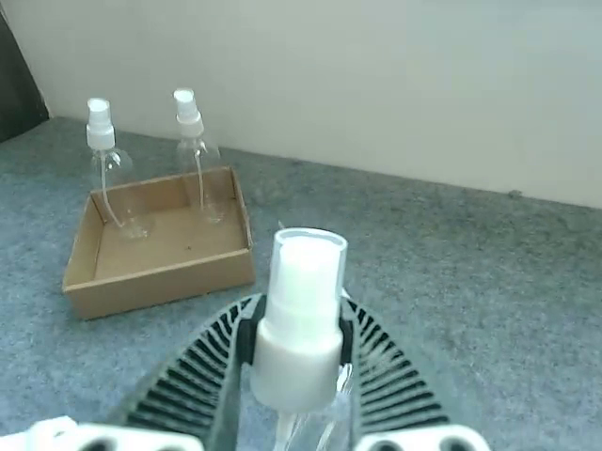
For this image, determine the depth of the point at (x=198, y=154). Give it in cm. 41.0 cm.
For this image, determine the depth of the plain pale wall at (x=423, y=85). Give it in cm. 43.4 cm.
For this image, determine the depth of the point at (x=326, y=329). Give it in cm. 11.2 cm.
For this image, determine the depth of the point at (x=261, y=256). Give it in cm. 41.4 cm.
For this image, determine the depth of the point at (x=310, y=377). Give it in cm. 11.2 cm.
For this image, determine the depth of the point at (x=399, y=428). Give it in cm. 8.0 cm.
